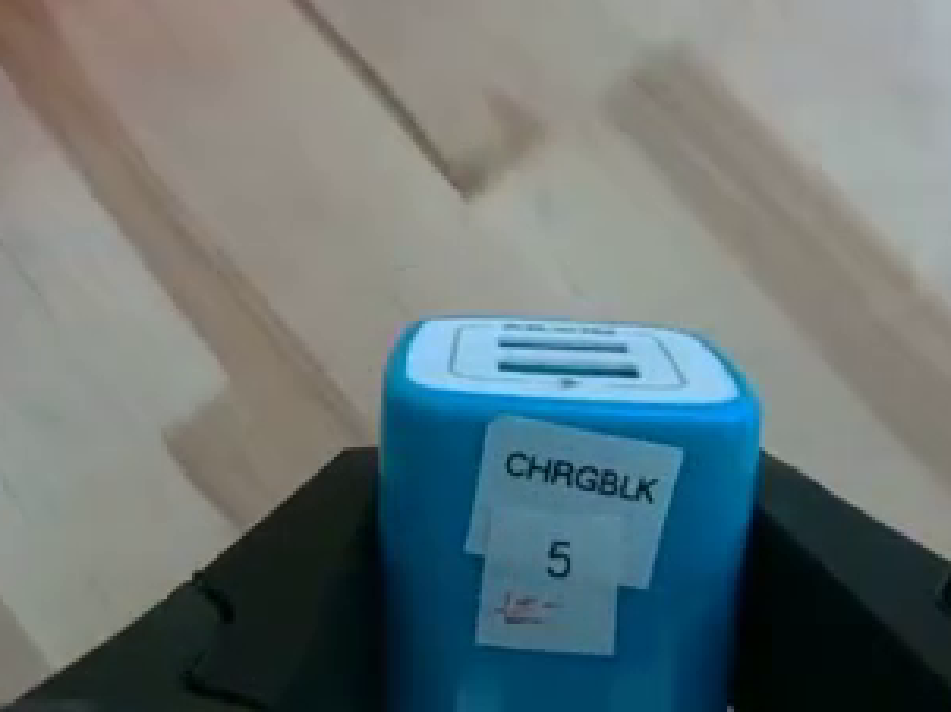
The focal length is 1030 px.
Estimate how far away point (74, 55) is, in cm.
16.8
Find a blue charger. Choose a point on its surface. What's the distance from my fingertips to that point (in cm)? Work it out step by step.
Where the fingertips would meet: at (564, 499), depth: about 10.9 cm
Blue charger: at (571, 448), depth: about 8.5 cm
Ahead = object depth - fingertip depth = 8.5 - 10.9 = -2.4 cm
Right of the fingertips: about -0.2 cm
Down from the fingertips: about -0.8 cm
Straight-line distance = sqrt(ahead^2 + right^2 + down^2) = sqrt((-2.4)^2 + (-0.2)^2 + (-0.8)^2) = 2.5 cm
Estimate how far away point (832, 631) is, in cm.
7.3
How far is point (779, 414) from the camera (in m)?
0.15
